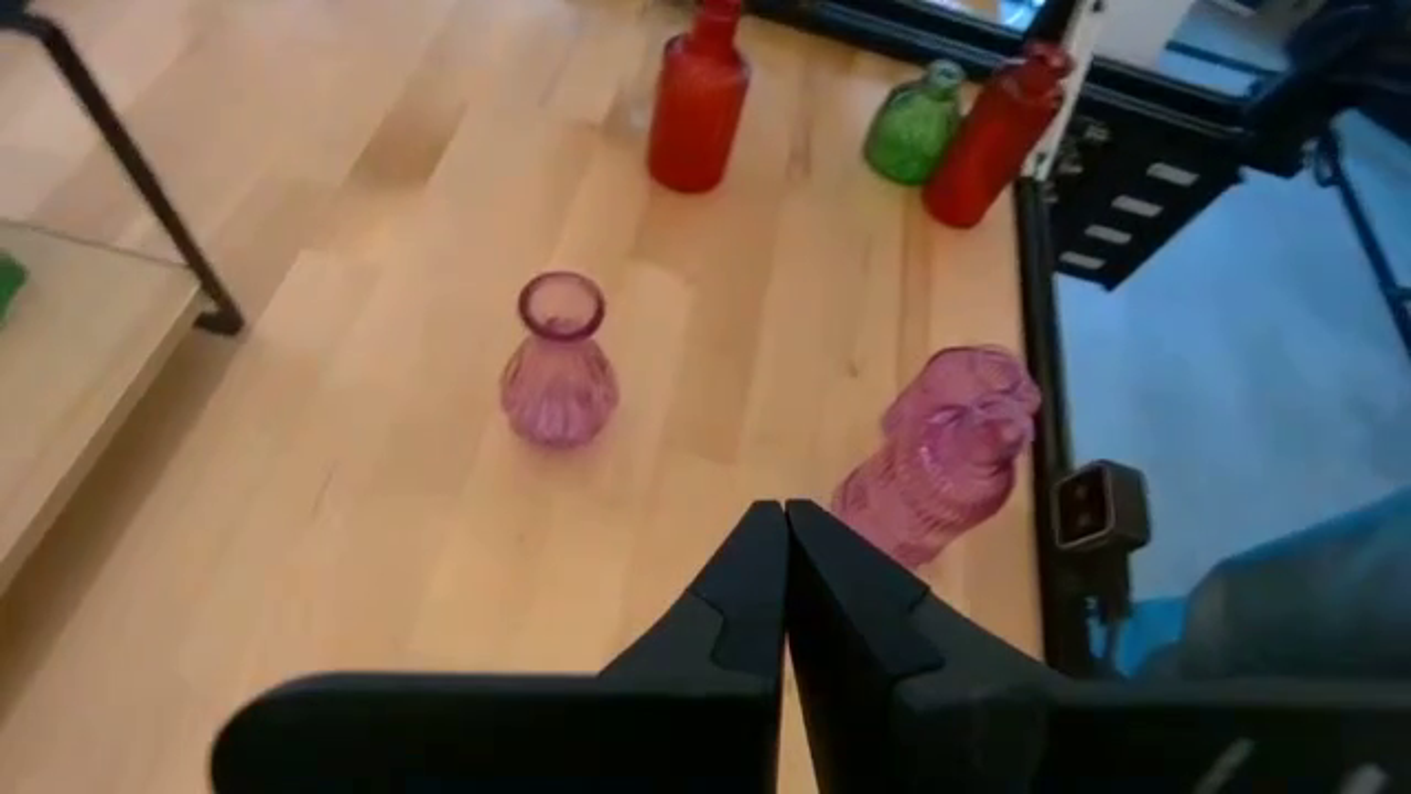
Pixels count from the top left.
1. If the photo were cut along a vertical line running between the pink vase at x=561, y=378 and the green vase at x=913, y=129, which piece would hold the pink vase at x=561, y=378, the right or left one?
left
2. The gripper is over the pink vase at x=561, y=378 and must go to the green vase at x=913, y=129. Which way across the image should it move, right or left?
right
